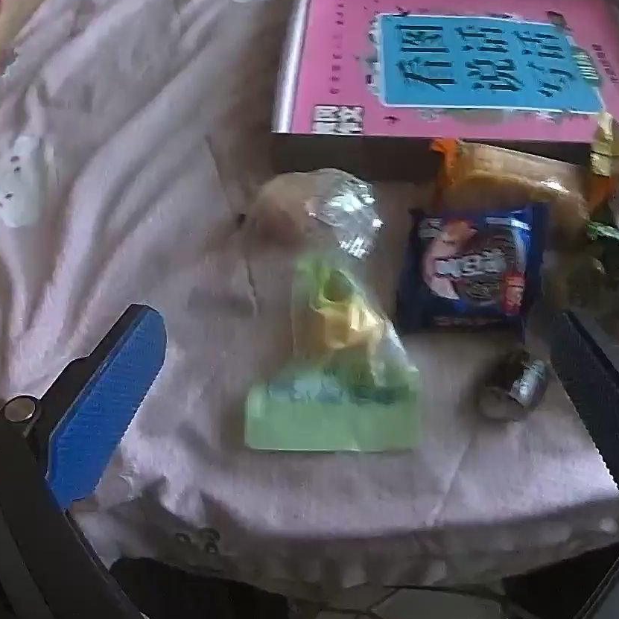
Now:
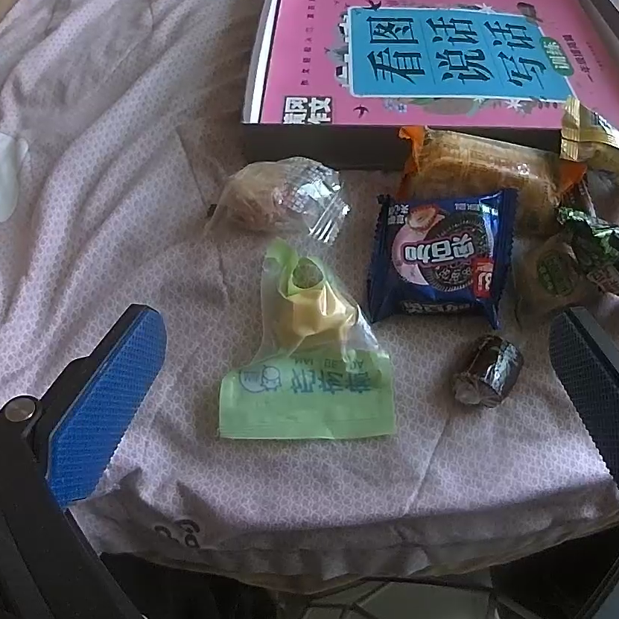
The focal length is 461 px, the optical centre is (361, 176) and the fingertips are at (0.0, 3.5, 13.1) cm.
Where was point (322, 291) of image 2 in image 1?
[353, 304]
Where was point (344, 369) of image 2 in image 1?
[372, 382]
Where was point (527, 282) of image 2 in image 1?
[556, 297]
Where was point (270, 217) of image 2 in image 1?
[301, 229]
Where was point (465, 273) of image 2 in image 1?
[496, 287]
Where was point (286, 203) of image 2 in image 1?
[317, 215]
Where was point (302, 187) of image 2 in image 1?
[333, 199]
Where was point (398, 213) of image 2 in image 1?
[430, 226]
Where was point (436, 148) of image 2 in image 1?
[468, 161]
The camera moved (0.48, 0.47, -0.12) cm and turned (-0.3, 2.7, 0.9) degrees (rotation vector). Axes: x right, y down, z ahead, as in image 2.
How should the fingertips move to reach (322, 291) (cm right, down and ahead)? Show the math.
Same point in image 1: (353, 304)
Lens distortion: small
With the camera's turn undone = (353, 304) rotated by (0.3, -2.7, -0.9) degrees = (333, 302)
Shift in x = 333 - 322 = 11 px
Pixels from centre = 333 - 361 = -28 px
Depth = (focal length × move right - pixels from centre × move ahead) / shift = (461 × 0.48 - (-28) × (-0.12)) / 11 = (221.28 - 3.36) / 11 = 217.92 / 11 = 19.8 cm
Right of the camera = (x - centre x) × depth / focal length = (322 - 361) × 19.8 / 461 = -1.7 cm
Down from the camera = (y - centre y) × depth / focal length = (291 - 176) × 19.8 / 461 = 4.9 cm
Offset = (right, down, depth) - fingertips = (-1.7, 4.9, 19.8) - (0.0, 3.5, 13.1) = (-1.7, 1.4, 6.7) cm
Between the fingers? no
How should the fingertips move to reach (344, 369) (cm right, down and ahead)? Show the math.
Same point in image 1: (372, 382)
Lens distortion: too large to triangulate
Depth ≈ 19.5 cm
Right of the camera ≈ -0.8 cm
Down from the camera ≈ 8.7 cm
Offset = (right, down, depth) - fingertips = (-0.8, 8.7, 19.5) - (0.0, 3.5, 13.1) = (-0.8, 5.2, 6.4) cm
Between the fingers? no
